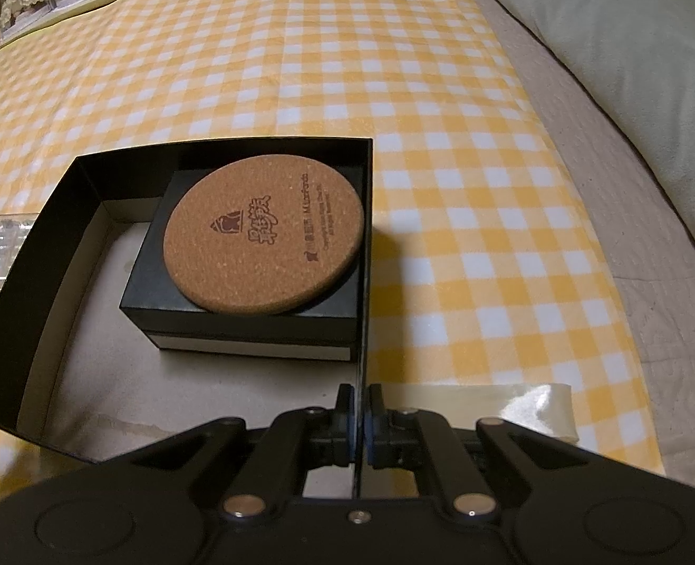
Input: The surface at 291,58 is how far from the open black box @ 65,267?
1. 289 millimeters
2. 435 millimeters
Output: 1. 289 millimeters
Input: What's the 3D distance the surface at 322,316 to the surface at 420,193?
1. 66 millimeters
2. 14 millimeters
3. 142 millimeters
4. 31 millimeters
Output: 3. 142 millimeters
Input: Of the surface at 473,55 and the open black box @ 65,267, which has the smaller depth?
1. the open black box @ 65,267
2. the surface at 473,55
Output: 1. the open black box @ 65,267
